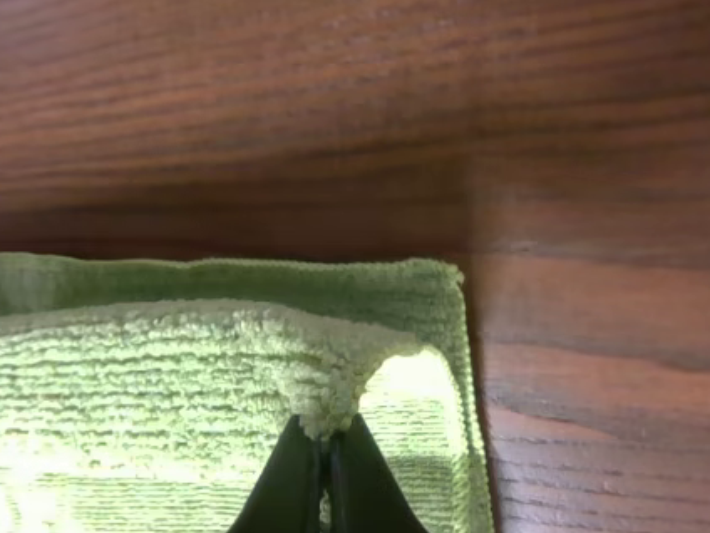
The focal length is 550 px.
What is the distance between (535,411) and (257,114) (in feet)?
0.399

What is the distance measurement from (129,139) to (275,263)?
7.3cm

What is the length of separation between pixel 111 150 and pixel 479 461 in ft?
0.533

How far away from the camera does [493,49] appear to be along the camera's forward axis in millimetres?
146

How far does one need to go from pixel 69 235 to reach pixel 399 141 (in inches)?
5.33

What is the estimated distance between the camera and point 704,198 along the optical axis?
0.136 metres

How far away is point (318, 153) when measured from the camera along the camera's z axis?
0.546 ft

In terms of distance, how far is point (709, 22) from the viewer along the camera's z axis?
130 millimetres

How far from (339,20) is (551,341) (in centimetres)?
10.9

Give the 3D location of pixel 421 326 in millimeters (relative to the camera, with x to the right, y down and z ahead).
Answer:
(19, 17, 160)

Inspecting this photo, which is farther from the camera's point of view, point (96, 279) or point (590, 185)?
point (96, 279)

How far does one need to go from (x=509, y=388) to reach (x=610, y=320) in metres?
0.032

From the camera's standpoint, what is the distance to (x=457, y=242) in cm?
15.7

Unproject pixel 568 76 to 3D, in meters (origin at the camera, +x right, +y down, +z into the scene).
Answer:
(0.054, -0.049, 0.141)

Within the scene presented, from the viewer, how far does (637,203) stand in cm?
14.0

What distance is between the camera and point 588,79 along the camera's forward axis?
0.140 meters

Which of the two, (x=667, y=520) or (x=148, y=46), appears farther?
(x=148, y=46)

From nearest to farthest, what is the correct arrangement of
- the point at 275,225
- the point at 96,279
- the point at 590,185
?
1. the point at 590,185
2. the point at 275,225
3. the point at 96,279

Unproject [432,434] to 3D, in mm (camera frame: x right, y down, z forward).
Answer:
(21, 47, 154)

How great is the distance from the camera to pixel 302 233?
172mm

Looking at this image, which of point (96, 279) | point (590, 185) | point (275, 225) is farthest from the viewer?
point (96, 279)

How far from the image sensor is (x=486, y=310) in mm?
156
